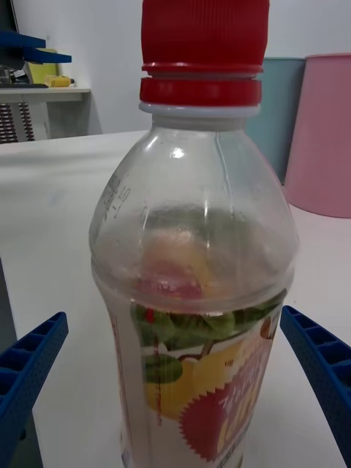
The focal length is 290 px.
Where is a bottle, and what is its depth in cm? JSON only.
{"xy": [184, 361], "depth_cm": 8.2}
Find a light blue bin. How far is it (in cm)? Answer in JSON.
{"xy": [273, 130], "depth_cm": 50.9}
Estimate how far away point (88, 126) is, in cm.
177.6
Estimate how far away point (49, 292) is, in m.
0.287
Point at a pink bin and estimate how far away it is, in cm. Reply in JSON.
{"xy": [319, 163], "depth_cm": 43.4}
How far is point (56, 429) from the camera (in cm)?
17.6
